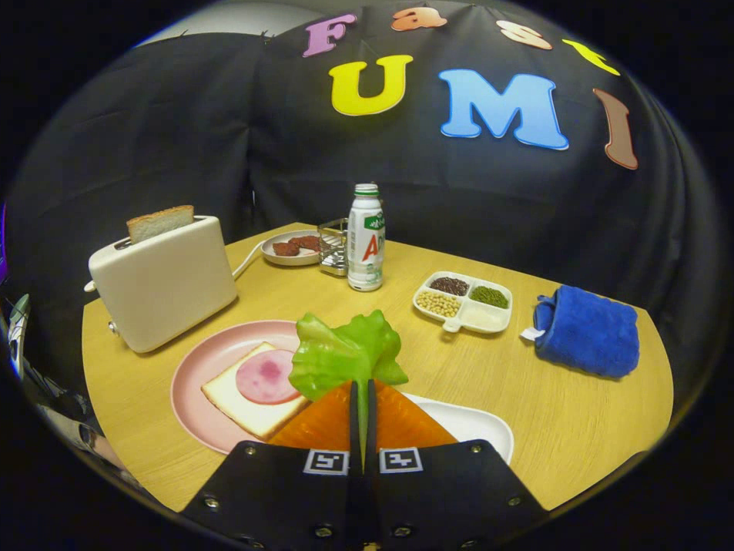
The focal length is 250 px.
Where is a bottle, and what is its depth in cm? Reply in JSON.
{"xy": [366, 239], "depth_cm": 39.9}
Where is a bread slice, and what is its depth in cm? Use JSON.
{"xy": [159, 223], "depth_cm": 24.9}
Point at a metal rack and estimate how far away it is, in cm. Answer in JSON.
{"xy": [333, 246], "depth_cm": 49.1}
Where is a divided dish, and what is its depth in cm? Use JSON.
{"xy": [464, 303], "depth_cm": 37.8}
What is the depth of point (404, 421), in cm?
9.5
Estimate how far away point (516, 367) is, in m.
0.265
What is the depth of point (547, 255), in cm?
55.3
